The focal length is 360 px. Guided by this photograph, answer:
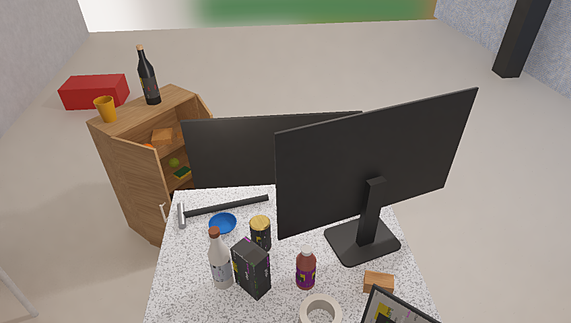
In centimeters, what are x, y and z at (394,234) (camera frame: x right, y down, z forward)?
(37.3, 25.1, 122.2)

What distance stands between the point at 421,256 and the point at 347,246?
1.018 m

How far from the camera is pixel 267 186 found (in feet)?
4.676

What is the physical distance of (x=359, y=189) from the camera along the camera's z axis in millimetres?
1035

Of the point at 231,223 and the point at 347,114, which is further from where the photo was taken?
the point at 347,114

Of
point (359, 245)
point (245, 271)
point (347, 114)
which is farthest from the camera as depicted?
point (347, 114)

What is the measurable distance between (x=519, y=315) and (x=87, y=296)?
2138mm

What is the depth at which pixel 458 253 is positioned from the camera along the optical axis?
200.2cm

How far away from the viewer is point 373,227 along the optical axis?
112.9 centimetres

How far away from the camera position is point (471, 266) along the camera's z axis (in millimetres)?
1931

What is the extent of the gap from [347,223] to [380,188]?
0.268 m

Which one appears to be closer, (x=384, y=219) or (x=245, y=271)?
(x=245, y=271)

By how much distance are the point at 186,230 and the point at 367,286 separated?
632 mm

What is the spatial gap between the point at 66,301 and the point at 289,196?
5.019 feet

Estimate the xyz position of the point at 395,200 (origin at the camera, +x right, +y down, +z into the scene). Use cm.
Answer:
(35.2, 12.6, 113.9)

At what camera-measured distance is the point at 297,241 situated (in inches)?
47.37

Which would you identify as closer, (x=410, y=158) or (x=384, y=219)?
(x=410, y=158)

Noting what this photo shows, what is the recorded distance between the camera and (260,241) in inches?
44.07

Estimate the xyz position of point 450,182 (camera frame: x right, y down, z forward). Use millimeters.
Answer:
(1143, 147, 2473)

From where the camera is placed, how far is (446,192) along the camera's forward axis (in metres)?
2.394

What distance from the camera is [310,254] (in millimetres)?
982

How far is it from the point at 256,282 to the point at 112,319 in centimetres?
114.4

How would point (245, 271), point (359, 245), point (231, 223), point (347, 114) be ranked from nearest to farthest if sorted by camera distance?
point (245, 271) → point (359, 245) → point (231, 223) → point (347, 114)
